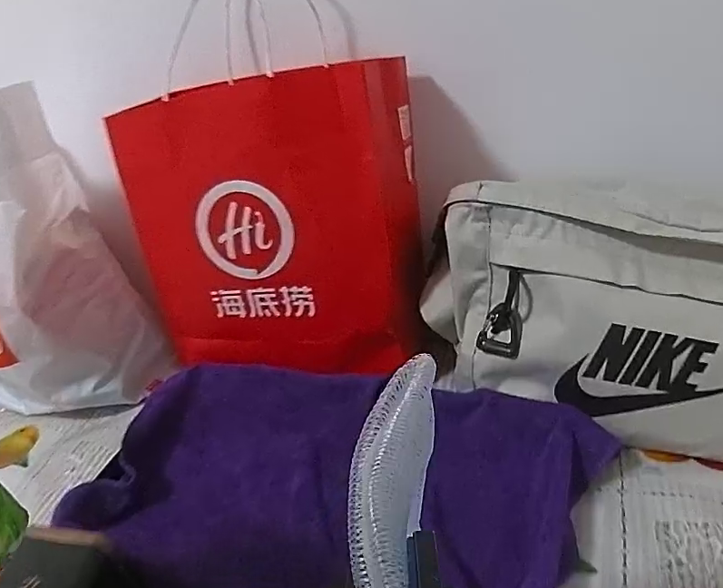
The 3D distance between the grey NIKE bag near [646, 323] and point [149, 34] comes to 20.6 in.
In this photo, of point [198, 384] and the grey NIKE bag near [646, 323], the one closer to the camera is the grey NIKE bag near [646, 323].
Measured point to point, point [198, 384] and point [708, 355] are 16.3 in apart.
Seen from the camera, point [637, 302] lies at a depth of 13.9 in.
Judging by eye, point [149, 34] is 19.8 in from the camera.
Seen from the camera, of point [420, 270] and point [141, 532] the further one is point [420, 270].
Relative to the camera, point [708, 355] sits at a depth of 13.0 in.
The distance from the camera to point [125, 272] is 23.0 in.
